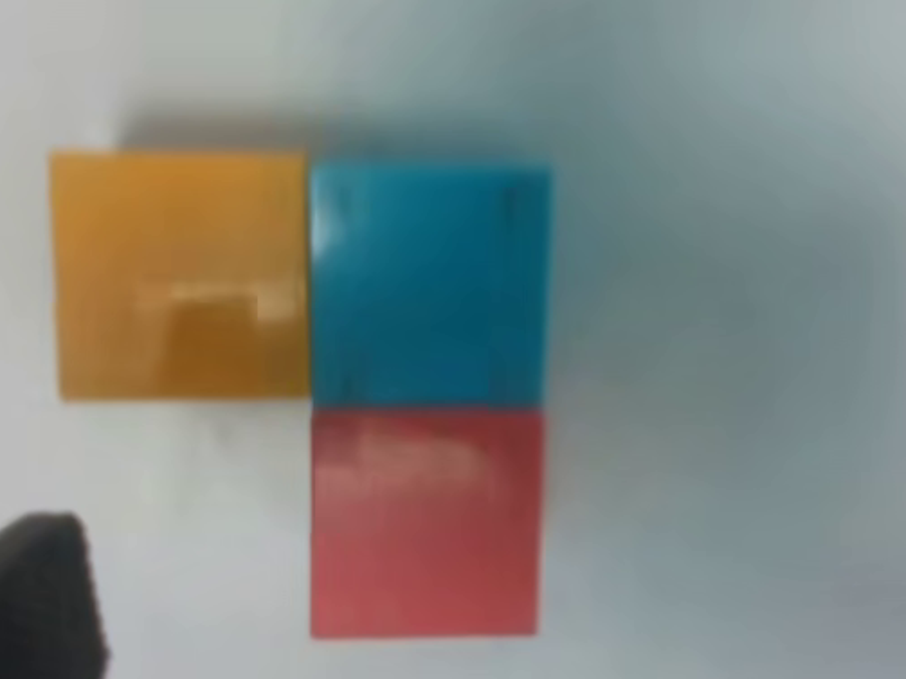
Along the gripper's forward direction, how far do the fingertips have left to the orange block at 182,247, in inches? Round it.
3 in
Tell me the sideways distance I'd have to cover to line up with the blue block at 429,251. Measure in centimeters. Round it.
left by 1 cm
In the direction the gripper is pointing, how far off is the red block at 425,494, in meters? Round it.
0.06 m
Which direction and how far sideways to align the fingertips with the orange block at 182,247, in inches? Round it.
left by 2 in
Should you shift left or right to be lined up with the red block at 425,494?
left
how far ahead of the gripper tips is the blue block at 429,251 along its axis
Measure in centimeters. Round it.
7 cm
